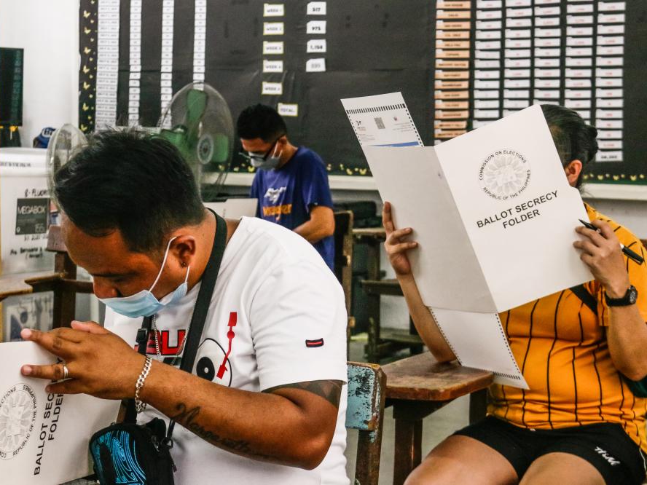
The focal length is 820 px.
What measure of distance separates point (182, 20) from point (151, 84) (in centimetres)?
50

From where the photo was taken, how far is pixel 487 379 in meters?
1.76

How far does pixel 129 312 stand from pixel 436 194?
60cm

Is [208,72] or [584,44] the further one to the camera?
[208,72]

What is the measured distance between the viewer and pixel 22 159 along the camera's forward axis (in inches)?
173

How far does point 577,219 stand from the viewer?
1.54 m

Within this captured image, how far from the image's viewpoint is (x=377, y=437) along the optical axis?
1439mm

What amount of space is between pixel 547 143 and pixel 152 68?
466cm

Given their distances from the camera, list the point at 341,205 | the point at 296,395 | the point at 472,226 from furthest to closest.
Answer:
1. the point at 341,205
2. the point at 472,226
3. the point at 296,395

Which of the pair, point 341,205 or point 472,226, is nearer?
point 472,226

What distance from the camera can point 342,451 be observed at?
133cm

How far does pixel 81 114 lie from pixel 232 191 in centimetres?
140

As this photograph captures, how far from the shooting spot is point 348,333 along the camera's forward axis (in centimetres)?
426

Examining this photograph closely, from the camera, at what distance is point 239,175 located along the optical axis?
18.0 feet

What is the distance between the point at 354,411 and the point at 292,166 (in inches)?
101

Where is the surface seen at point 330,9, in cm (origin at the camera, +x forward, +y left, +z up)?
(516, -4, 146)

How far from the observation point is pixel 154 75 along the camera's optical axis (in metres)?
5.74

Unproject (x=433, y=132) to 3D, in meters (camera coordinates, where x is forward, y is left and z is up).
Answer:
(4.92, -0.66, 0.66)

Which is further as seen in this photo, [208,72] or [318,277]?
[208,72]

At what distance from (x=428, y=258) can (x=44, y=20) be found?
5270mm

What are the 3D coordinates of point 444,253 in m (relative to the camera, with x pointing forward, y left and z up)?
(1.60, -0.24, -0.02)

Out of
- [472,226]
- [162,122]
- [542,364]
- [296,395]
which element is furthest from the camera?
[162,122]

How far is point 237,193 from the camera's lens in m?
5.52
